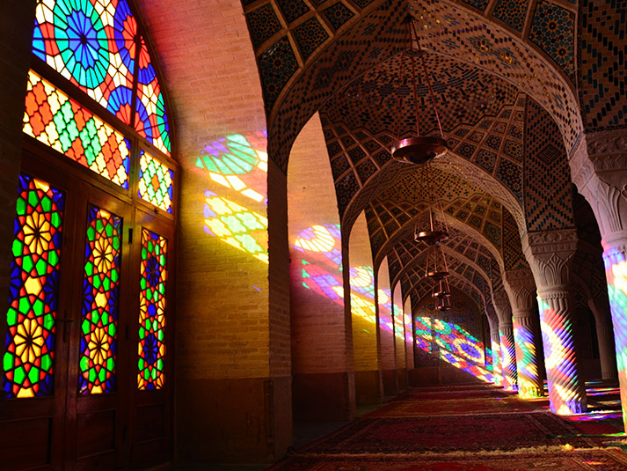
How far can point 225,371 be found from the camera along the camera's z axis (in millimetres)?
5368

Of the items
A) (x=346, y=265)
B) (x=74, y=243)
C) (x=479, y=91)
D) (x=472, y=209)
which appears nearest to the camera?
(x=74, y=243)

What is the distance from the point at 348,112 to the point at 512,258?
17.6 ft

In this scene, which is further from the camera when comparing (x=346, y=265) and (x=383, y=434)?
(x=346, y=265)

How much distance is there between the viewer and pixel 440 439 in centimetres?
611

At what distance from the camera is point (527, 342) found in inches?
469

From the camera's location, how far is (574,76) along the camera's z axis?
17.4ft

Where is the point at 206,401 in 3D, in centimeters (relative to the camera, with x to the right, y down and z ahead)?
(-100, 154, 536)

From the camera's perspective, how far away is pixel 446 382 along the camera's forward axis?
80.6ft

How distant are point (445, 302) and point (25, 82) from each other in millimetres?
15813

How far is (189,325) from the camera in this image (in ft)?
18.2

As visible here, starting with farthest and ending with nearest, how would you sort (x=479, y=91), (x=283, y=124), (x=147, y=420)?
(x=479, y=91), (x=283, y=124), (x=147, y=420)

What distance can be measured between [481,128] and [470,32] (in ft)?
10.7

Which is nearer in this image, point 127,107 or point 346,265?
point 127,107

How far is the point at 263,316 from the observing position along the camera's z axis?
212 inches

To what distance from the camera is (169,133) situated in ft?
19.5

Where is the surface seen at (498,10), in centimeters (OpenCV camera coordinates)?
(181, -221, 562)

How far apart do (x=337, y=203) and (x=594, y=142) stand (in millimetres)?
5174

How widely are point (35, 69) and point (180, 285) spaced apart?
247 centimetres

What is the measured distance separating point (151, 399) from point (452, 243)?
12.0m

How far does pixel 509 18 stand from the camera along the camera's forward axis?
5.60m

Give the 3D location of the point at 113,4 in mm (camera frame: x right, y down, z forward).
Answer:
(-1802, -2071, 5174)

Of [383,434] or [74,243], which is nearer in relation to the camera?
[74,243]
